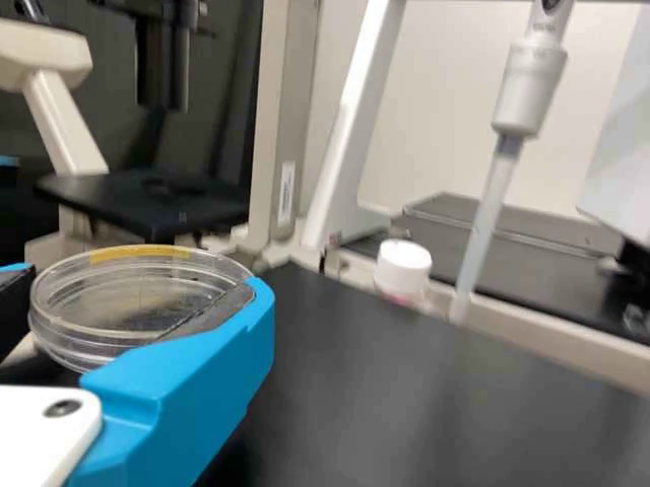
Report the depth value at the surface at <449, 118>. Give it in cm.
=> 94.2 cm
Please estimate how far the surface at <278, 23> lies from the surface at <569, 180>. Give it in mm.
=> 718 mm
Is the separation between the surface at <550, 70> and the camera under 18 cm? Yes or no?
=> no
